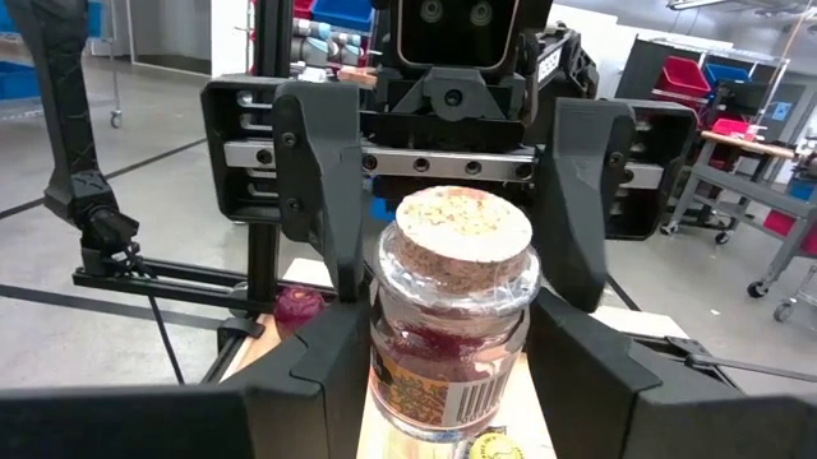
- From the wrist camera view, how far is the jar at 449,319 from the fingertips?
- ~0.022 meters
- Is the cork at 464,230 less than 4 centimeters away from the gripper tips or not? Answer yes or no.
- yes
